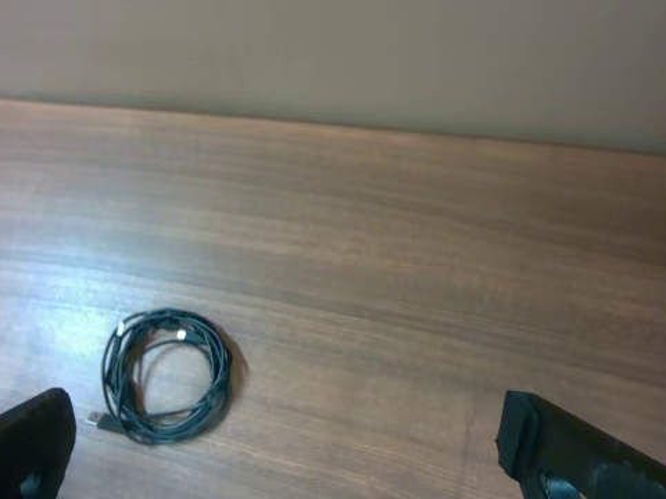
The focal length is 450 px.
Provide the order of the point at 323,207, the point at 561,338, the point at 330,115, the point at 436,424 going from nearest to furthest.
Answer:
the point at 436,424
the point at 561,338
the point at 323,207
the point at 330,115

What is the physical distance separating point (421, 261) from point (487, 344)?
3.98 inches

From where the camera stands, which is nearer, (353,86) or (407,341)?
(407,341)

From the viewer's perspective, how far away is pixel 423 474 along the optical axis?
38.7 cm

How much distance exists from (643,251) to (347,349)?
305mm

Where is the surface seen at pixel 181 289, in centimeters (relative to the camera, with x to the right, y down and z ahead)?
(-16.2, 4.2, 46.9)

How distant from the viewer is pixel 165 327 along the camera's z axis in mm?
446

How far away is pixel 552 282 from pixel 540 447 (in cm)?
40.7

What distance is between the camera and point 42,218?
0.517 meters

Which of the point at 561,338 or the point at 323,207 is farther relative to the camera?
the point at 323,207

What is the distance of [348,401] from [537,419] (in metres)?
0.344

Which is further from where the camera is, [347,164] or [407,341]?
[347,164]

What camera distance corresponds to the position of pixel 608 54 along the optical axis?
0.424m

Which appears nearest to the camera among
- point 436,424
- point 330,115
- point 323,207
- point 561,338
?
point 436,424

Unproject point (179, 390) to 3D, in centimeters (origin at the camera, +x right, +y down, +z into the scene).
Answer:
(-14.9, 13.6, 42.4)

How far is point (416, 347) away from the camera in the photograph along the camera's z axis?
433 mm

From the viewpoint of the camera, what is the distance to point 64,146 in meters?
0.564

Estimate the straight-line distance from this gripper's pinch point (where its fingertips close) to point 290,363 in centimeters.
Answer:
34.6

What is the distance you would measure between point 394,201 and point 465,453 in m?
0.256

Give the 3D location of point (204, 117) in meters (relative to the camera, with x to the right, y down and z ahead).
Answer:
(-0.166, -0.171, 0.569)

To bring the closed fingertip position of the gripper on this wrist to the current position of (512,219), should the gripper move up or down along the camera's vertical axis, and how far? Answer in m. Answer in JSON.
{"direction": "up", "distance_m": 0.066}

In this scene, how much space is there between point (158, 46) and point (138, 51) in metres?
0.033

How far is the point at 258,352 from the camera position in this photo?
43.7 centimetres

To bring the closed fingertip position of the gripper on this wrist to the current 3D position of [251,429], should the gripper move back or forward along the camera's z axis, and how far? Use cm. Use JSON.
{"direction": "forward", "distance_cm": 31.2}

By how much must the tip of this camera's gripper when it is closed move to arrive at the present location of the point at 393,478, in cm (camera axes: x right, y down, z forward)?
(5.9, 16.0, 29.2)

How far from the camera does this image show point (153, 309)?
45.7 centimetres

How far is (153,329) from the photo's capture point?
0.450 meters
